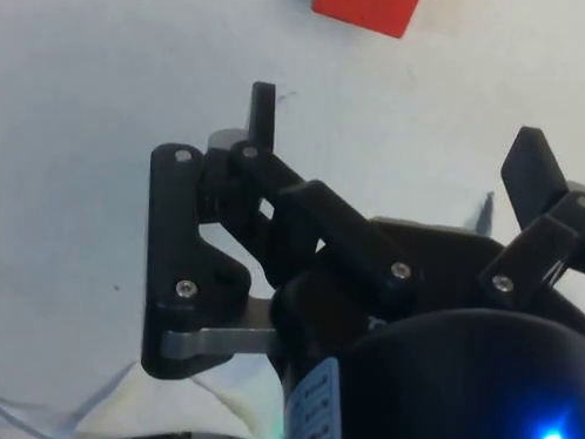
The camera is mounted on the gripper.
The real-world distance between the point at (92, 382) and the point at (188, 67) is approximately thirty-two centimetres.
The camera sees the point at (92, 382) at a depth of sixty-three centimetres.
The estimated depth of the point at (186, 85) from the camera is forty-four centimetres.
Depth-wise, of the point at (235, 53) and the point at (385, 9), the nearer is the point at (385, 9).
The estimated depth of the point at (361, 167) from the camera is forty-seven centimetres.
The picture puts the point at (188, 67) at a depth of forty-three centimetres.
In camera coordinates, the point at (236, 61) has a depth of forty-three centimetres.
